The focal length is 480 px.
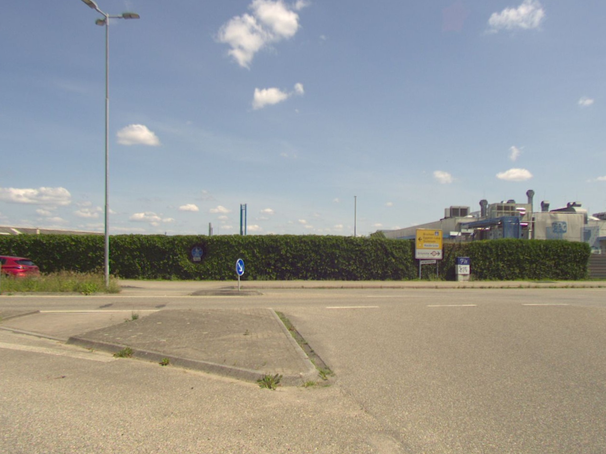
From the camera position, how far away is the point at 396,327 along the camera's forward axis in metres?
10.1

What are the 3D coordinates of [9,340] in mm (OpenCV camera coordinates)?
(-5244, 1972, 8531)

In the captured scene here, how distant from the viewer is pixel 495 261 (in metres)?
28.7

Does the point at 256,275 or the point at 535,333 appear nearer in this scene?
the point at 535,333

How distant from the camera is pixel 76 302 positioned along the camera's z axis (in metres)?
15.4

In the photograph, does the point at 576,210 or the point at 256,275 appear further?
the point at 576,210

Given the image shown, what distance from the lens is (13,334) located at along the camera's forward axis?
30.5 ft

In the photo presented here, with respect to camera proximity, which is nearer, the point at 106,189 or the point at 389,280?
the point at 106,189

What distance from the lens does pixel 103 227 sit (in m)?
17.6

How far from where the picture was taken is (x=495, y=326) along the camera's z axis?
982 centimetres

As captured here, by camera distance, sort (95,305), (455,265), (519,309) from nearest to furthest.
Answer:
(519,309) < (95,305) < (455,265)

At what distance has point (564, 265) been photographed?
3003cm

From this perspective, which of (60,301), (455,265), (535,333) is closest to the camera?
(535,333)

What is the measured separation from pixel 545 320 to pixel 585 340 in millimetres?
2776

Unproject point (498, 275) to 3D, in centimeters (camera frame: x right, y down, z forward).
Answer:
(1194, 287, 2871)

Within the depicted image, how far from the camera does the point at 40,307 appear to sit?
45.9 ft

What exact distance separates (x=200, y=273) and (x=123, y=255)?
4202mm

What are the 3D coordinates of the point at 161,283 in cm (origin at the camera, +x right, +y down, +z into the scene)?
(-774, 300, 2611)

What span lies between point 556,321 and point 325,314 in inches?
215

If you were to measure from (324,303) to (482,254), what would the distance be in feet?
54.0

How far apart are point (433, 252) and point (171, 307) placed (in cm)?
1799

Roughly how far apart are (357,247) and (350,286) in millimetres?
2337

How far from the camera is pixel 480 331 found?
920 centimetres
